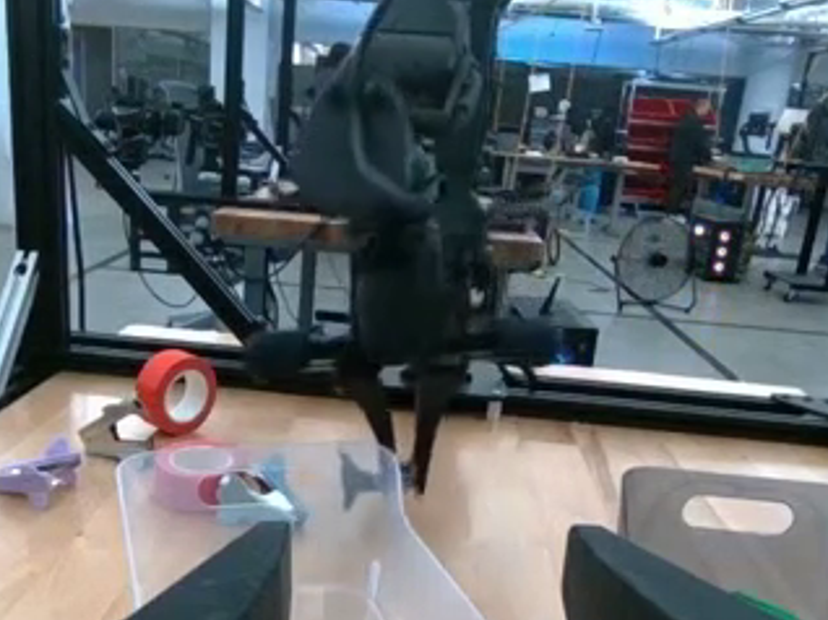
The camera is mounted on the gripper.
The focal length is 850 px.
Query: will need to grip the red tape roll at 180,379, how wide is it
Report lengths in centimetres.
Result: 6.3 cm.
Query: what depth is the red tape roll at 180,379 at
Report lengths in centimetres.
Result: 68.4 cm.
